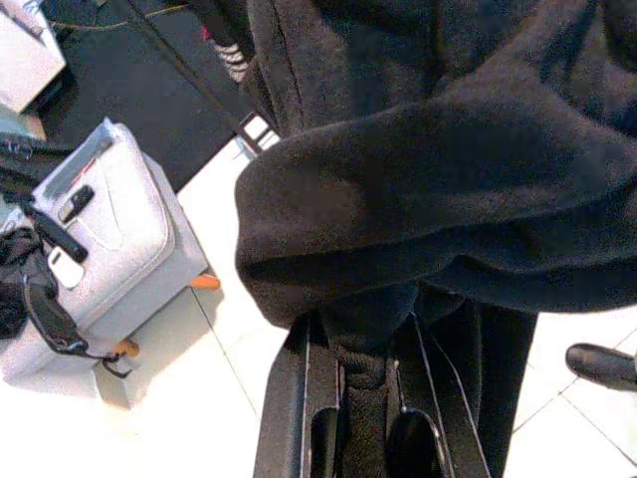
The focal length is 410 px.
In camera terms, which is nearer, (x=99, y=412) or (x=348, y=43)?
(x=348, y=43)

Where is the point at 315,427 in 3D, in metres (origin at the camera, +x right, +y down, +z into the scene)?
(-0.001, 0.031, 0.066)

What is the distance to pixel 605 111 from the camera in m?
0.065

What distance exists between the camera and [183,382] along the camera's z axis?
1.070 metres

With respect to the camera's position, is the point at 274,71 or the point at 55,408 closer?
the point at 274,71

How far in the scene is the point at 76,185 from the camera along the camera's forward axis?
3.322 feet

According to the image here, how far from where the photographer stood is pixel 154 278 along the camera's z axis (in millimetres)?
909

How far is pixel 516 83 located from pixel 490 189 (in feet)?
0.055

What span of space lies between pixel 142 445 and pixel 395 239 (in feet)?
4.030

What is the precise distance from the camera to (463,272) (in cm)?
7.5

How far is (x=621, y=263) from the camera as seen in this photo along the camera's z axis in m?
0.077

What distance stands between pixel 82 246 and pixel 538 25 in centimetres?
100.8

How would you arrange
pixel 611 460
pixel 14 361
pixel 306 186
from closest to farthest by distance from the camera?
pixel 306 186 → pixel 611 460 → pixel 14 361

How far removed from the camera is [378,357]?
0.076 meters

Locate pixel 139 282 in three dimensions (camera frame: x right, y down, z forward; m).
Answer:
(-0.403, 0.100, 0.892)

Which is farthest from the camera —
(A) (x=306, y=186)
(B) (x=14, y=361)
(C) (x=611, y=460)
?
(B) (x=14, y=361)

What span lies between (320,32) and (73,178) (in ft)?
3.801

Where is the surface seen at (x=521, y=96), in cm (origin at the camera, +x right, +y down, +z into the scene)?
(3.0, -2.1, 6.1)

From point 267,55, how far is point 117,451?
3.860 feet

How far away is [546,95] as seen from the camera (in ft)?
0.202

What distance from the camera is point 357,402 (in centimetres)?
7.6
